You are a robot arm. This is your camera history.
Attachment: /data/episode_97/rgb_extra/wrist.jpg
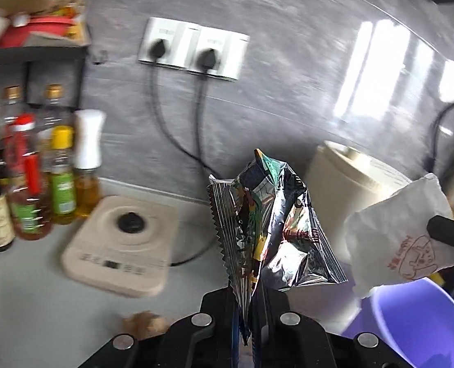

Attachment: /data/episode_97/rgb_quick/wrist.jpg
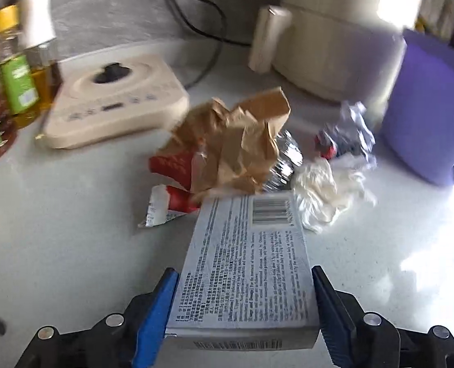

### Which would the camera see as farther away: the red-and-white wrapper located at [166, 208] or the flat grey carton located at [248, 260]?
red-and-white wrapper

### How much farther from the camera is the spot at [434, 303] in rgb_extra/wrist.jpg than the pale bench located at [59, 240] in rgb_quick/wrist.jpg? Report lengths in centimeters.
7.6

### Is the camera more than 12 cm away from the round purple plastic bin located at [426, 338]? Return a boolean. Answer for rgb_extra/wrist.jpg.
true

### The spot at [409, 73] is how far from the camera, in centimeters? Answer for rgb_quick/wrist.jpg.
21.7

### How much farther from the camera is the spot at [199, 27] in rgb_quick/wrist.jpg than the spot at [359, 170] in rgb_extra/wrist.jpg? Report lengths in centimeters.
12.1

